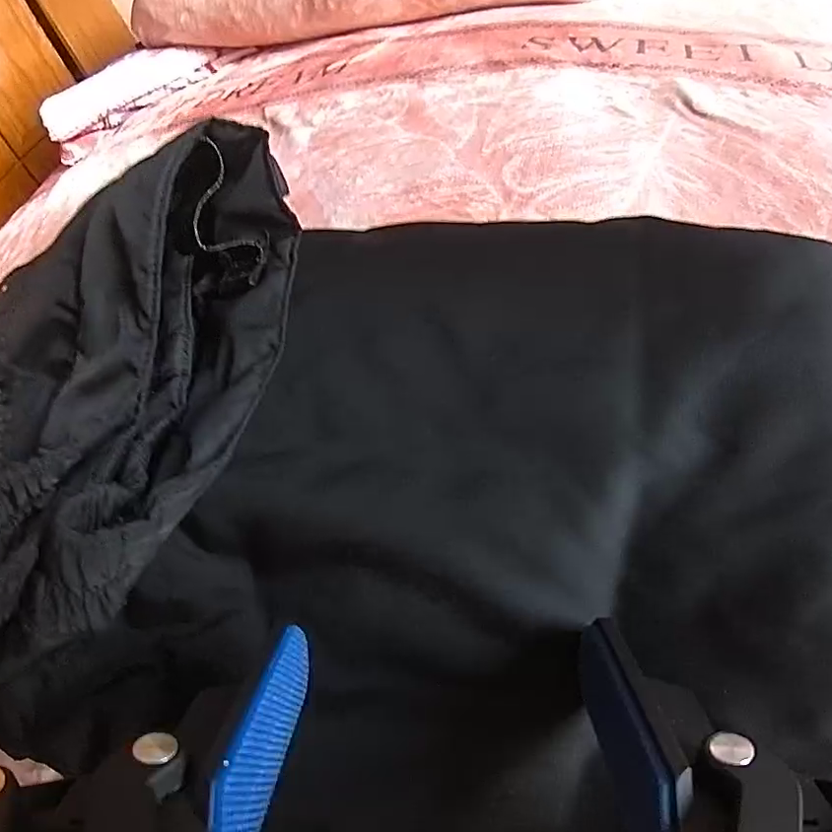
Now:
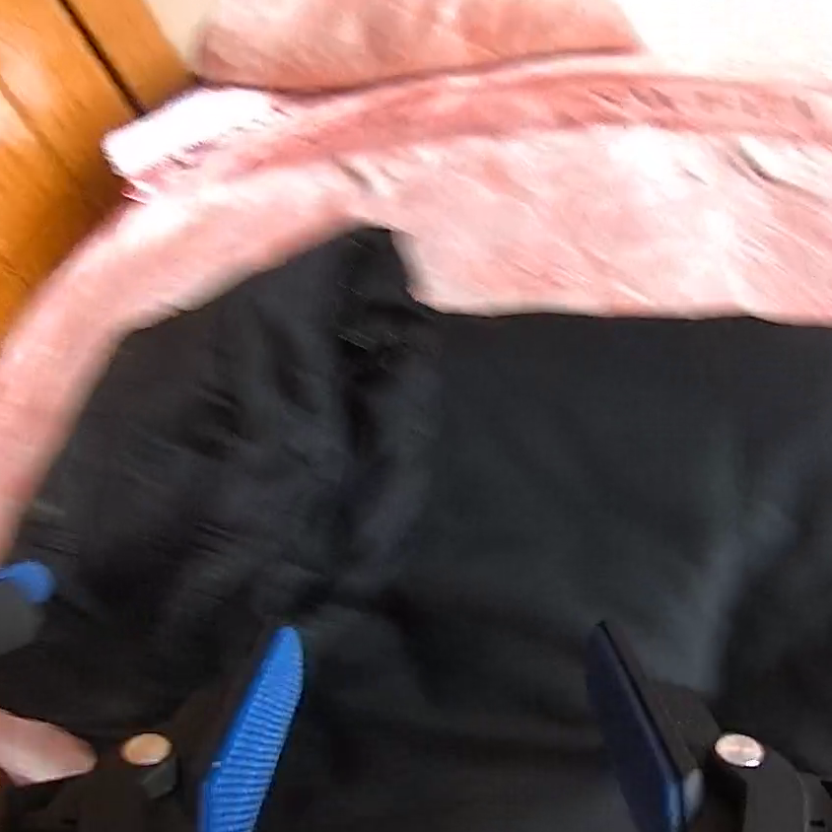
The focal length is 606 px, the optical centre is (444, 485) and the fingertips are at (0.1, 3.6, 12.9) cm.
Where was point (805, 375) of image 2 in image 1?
[727, 280]
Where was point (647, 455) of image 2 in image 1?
[536, 372]
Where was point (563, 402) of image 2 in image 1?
[441, 318]
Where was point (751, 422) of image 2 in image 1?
[657, 329]
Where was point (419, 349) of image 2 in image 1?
[279, 257]
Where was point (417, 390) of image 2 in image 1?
[273, 301]
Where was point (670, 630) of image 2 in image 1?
[562, 570]
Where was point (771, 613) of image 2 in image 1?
[688, 551]
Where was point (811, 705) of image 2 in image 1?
[744, 664]
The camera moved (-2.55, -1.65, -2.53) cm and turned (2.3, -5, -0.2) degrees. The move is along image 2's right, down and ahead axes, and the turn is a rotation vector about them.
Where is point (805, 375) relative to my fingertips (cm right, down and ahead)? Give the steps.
In image 1: (727, 280)
Lens distortion: too large to triangulate
Depth ~ 17.9 cm
Right of the camera ~ 12.4 cm
Down from the camera ~ -3.8 cm
From the fingertips = (right, down, depth) - fingertips = (12.4, -3.8, 17.9) - (0.1, 3.6, 12.9) = (12.3, -7.4, 5.0) cm
Between the fingers? no
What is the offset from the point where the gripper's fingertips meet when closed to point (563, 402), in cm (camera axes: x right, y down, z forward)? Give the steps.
In image 1: (441, 318)
Lens distortion: small
Without the rotation = (441, 318) rotated by (-2.3, 5, 0.2) degrees = (494, 343)
Disparity in x = 494 - 563 = -69 px
Pixels from centre = 494 - 444 = 50 px
Depth = (focal length * move right - pixels from centre * move ahead) / disparity = (606 * (-2.55) - 50 * (-2.53)) / (-69) = (-1545.3 - (-126.5)) / (-69) = -1418.8 / (-69) = 20.6 cm
Right of the camera = (x - centre x) * depth / focal length = (563 - 444) * 20.6 / 606 = 4.0 cm
Down from the camera = (y - centre y) * depth / focal length = (402 - 485) * 20.6 / 606 = -2.8 cm
From the fingertips = (right, down, depth) - fingertips = (4.0, -2.8, 20.6) - (0.1, 3.6, 12.9) = (3.9, -6.4, 7.7) cm
Between the fingers? no
